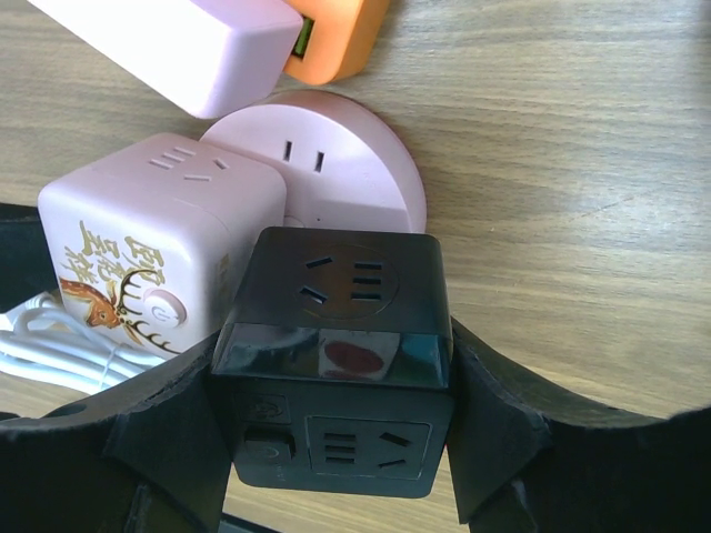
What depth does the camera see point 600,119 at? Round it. Roughly 0.15m from the viewpoint.
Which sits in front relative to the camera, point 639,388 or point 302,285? That would be point 302,285.
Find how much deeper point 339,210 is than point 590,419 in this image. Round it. Looks like 0.10m.
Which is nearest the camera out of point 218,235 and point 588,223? Pretty sure it's point 218,235.
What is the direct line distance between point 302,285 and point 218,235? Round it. Roughly 0.03m in a straight line.
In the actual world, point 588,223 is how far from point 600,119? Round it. Best guess: 0.04m.
